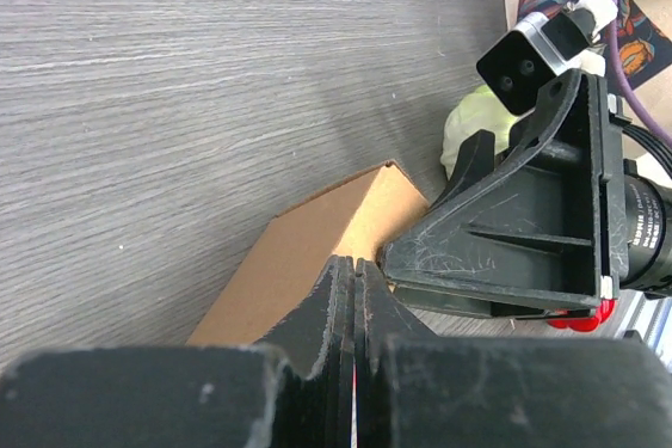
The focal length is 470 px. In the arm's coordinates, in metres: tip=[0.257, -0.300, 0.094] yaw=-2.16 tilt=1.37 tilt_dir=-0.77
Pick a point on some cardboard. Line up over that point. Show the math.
Cardboard: at (352, 218)
Where the gripper would land: (229, 317)
Error right in the image ≈ 0.006 m
Error up in the image ≈ 0.023 m
Image right, in the arm's axes = (cos(yaw), sin(yaw)) = (cos(-2.16), sin(-2.16)) = (-0.556, -0.831)
Image up, in the arm's axes = (-sin(yaw), cos(yaw)) = (0.831, -0.556)
Move = error right × image right + error up × image up = 0.006 × (-0.556, -0.831) + 0.023 × (0.831, -0.556) = (0.016, -0.018) m
Goal = tip + move = (0.257, -0.300) + (0.016, -0.018) = (0.273, -0.318) m
Length of the move = √(0.016² + (-0.018)²) = 0.024 m
Lined up before moving (within 0.02 m)? 0.024 ≥ 0.02, so no
